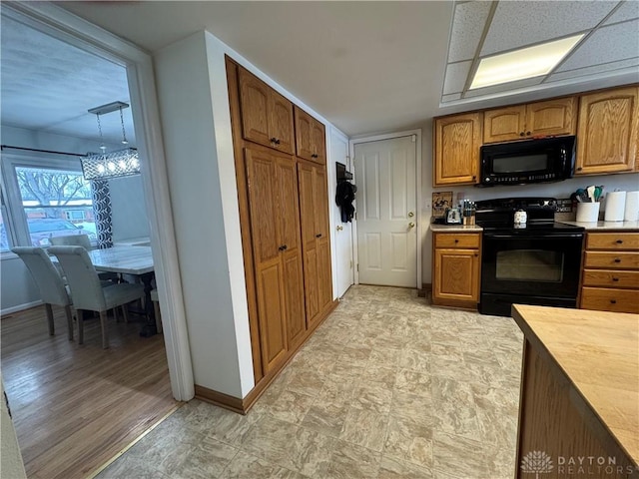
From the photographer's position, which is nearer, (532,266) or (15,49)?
(15,49)

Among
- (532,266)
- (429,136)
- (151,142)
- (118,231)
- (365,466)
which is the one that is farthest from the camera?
(118,231)

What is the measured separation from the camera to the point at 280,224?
1.95 meters

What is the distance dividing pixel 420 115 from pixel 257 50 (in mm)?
1997

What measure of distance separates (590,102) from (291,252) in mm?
3051

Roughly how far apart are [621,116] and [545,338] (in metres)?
3.01

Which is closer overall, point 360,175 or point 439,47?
point 439,47

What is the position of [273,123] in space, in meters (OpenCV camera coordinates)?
(-0.33, -0.84, 1.88)

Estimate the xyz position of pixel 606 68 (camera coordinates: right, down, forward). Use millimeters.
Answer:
(2264, -1351, 2057)

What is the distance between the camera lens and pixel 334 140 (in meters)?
3.16

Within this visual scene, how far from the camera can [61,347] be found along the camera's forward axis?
247 centimetres

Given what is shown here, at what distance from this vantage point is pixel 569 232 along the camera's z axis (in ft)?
7.65

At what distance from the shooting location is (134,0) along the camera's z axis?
110 centimetres

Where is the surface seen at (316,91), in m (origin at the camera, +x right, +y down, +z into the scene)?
(-0.03, -1.21, 2.12)

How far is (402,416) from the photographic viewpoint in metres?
1.50

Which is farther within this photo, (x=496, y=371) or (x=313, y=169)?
(x=313, y=169)

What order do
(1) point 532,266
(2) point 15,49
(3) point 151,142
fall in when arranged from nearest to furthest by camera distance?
(3) point 151,142
(2) point 15,49
(1) point 532,266

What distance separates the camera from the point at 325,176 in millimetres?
2859

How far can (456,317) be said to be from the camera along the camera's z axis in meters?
2.69

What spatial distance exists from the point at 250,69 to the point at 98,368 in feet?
8.43

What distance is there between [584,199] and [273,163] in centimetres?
319

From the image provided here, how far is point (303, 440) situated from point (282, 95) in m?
2.28

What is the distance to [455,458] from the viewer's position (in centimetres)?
125
